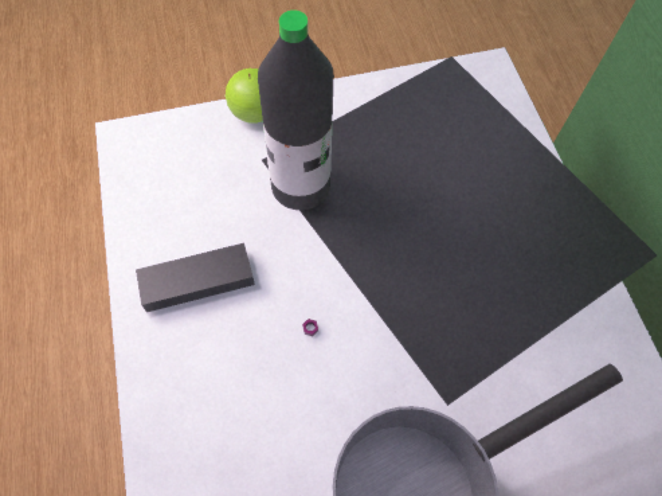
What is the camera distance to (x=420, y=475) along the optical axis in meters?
0.715

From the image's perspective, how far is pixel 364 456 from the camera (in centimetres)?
72.3

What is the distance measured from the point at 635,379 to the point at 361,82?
0.589m

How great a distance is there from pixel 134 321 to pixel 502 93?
2.191 feet

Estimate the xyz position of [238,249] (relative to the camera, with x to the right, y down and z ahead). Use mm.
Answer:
(-126, 2, 817)

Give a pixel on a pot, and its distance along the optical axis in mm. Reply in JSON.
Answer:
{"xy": [433, 481], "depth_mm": 712}

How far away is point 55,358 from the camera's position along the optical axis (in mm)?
1575

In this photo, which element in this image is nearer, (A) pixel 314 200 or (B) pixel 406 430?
(B) pixel 406 430

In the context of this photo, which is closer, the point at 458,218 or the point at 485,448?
the point at 485,448

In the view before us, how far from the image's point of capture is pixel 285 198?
2.813ft

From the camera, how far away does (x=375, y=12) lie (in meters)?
2.168

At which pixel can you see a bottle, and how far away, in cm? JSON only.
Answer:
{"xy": [297, 114], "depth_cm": 68.7}

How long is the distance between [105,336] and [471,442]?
3.997 feet

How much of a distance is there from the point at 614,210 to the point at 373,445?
75.6cm

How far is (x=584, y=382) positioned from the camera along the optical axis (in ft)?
2.150

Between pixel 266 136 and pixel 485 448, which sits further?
pixel 266 136

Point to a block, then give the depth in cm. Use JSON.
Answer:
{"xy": [194, 277], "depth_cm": 79.7}

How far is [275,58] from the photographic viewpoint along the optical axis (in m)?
0.650

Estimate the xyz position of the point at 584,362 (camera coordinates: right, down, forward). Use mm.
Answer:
(324, 146, 786)

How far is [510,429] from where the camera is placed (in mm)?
647
